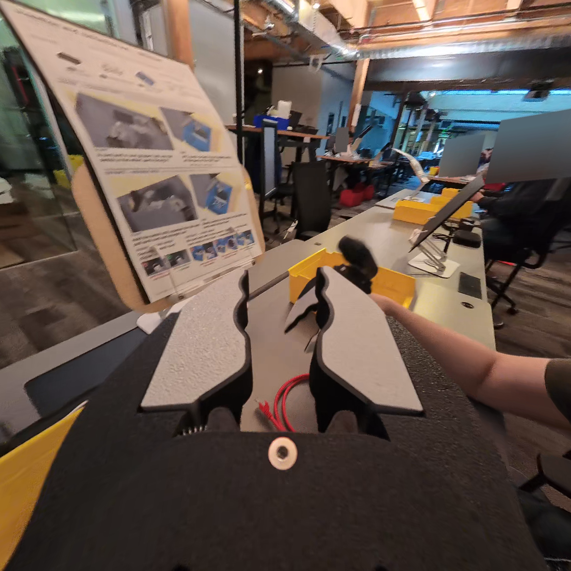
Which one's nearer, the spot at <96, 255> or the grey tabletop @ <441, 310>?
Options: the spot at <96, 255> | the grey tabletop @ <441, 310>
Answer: the grey tabletop @ <441, 310>
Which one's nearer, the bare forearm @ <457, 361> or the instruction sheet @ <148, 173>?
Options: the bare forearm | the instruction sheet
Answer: the instruction sheet
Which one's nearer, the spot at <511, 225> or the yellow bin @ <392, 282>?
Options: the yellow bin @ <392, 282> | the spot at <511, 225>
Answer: the yellow bin @ <392, 282>
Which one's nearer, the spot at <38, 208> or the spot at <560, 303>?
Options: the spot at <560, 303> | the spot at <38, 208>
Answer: the spot at <560, 303>
